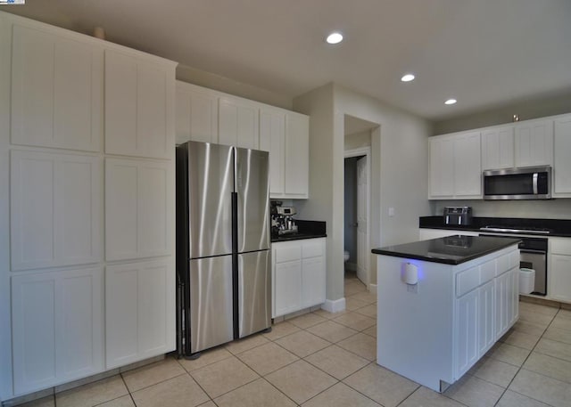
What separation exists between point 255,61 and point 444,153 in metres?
3.59

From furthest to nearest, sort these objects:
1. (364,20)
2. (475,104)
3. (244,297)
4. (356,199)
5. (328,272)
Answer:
1. (356,199)
2. (475,104)
3. (328,272)
4. (244,297)
5. (364,20)

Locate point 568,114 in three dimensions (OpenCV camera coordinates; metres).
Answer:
(3.68, -1.16, 3.72)

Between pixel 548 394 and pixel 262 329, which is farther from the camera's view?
pixel 262 329

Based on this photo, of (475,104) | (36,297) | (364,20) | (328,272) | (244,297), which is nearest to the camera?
(36,297)

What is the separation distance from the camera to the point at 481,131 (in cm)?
446

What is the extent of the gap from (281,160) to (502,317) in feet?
8.98

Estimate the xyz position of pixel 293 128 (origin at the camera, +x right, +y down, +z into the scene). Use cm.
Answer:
(10, -95, 364)

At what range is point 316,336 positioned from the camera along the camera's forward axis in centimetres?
288

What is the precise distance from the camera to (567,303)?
3580mm

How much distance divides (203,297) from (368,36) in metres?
2.74

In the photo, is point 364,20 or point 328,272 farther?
point 328,272

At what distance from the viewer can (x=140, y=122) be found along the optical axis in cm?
227

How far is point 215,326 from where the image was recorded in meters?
2.57

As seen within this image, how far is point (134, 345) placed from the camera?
7.28ft

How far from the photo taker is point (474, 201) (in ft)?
15.9

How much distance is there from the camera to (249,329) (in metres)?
2.80

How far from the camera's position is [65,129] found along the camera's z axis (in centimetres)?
197

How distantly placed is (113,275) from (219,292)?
0.87 m

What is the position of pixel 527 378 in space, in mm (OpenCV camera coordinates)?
(1818, 1319, 2148)

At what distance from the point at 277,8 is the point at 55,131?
1827 millimetres

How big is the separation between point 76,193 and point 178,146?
37.9 inches

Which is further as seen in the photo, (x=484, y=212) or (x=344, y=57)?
(x=484, y=212)
